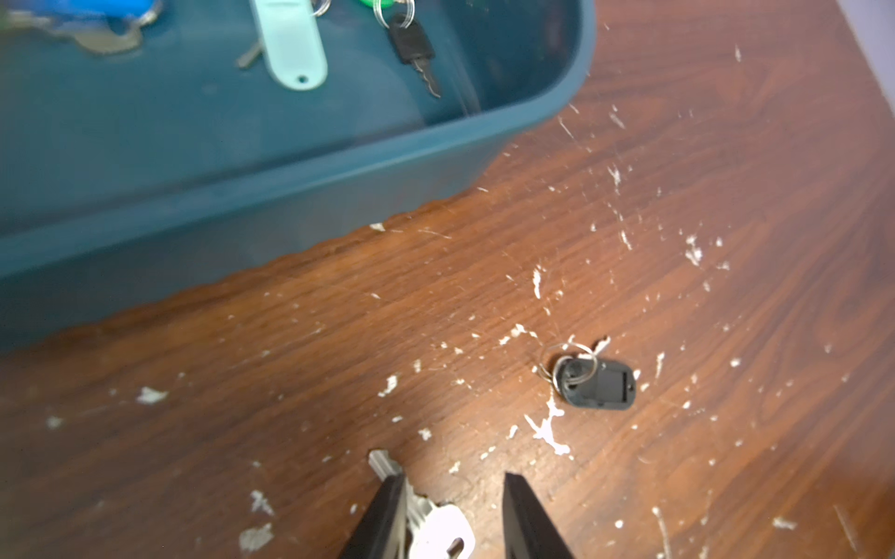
Reading the photo as a north-up map, which of the black-fob key at (x=598, y=385) or the white-tagged key at (x=438, y=528) would you reach first when walking in from its southern edge?
the white-tagged key
From the camera's perspective, if the gripper moves sideways to knock the black-fob key at (x=598, y=385) aside, is the gripper side closest to the black-fob key at (x=598, y=385) its left or right?
right
Which side of the black-fob key at (x=598, y=385) is the midpoint between the white-tagged key at (x=438, y=528) and the black-fob key at (x=598, y=385), right or left?
left
